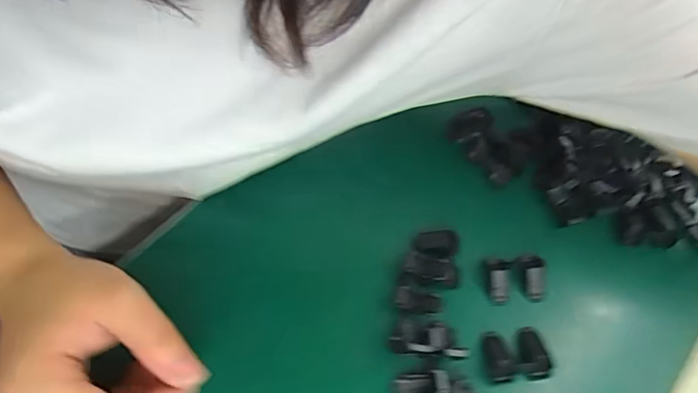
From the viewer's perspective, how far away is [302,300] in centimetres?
35.5

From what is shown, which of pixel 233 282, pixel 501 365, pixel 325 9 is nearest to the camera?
pixel 325 9

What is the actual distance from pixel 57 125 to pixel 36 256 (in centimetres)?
7.1

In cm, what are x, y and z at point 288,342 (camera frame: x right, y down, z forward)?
(-4.2, 10.2, 34.5)

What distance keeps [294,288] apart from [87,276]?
0.14 meters

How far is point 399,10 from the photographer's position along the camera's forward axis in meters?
0.22

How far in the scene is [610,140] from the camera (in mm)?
345

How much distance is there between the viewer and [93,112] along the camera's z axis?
0.832 feet

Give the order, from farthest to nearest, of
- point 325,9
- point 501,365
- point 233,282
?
point 233,282, point 501,365, point 325,9

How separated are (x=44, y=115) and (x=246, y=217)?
5.78 inches

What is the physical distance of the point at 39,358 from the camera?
0.22 meters

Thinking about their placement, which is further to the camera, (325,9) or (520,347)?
(520,347)

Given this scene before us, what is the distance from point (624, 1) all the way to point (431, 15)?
0.09 meters

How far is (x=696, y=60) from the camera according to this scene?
22.3cm

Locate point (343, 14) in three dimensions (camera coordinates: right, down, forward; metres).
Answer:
(-0.003, -0.084, 0.228)

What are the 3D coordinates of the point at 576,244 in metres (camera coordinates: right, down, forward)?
(0.162, 0.034, 0.351)

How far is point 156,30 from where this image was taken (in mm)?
241

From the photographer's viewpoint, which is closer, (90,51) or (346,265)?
(90,51)

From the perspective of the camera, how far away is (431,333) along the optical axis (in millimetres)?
287

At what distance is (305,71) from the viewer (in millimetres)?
248

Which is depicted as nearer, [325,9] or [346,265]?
[325,9]

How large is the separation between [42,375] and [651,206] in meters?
0.37

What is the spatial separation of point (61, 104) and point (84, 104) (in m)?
0.01
